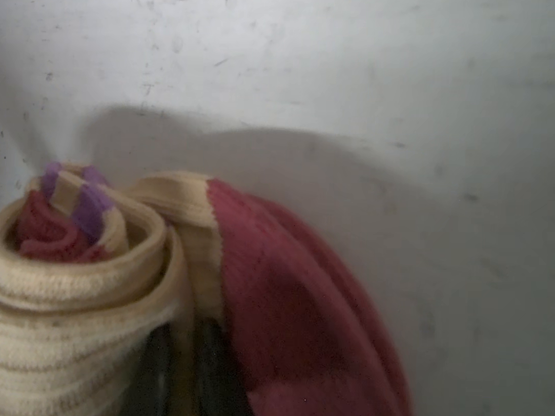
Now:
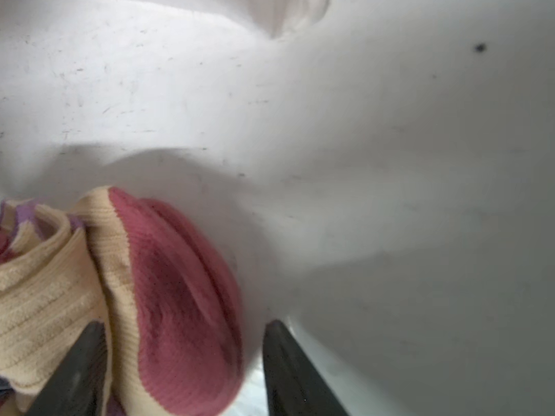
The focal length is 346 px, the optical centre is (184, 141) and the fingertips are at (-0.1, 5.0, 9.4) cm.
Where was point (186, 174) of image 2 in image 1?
[358, 178]
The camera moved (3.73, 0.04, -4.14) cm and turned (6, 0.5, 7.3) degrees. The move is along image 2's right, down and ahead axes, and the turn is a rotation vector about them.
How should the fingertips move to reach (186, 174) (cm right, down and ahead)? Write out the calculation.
Same point in image 1: (358, 178)
Lens distortion: small
Corrected for the turn = (358, 178) rotated by (-6, -0.5, -7.3) degrees = (362, 192)
Parallax in x = 362 - 186 = 176 px
Pixels from centre = 362 - 184 = 178 px
Depth = (focal length * move right - pixels from centre * move ahead) / parallax = (346 * 3.73 - 178 * (-4.14)) / 176 = (1290.58 - (-736.92)) / 176 = 2027.5 / 176 = 11.5 cm
Right of the camera = (x - centre x) * depth / focal length = (186 - 184) * 11.5 / 346 = 0.1 cm
Down from the camera = (y - centre y) * depth / focal length = (174 - 141) * 11.5 / 346 = 1.1 cm
From the fingertips = (right, down, depth) - fingertips = (0.1, 1.1, 11.5) - (-0.1, 5.0, 9.4) = (0.2, -3.9, 2.1) cm
Between the fingers? no
